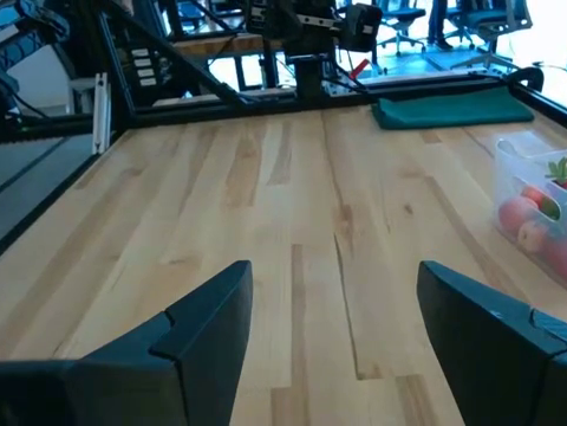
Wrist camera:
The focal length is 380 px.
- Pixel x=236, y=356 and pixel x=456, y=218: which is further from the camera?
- pixel x=456, y=218
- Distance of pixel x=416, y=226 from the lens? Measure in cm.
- 38.3cm
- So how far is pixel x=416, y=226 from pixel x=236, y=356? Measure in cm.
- 32.9cm
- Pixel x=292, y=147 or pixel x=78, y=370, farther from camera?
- pixel x=292, y=147
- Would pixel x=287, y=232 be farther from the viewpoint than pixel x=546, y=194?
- yes
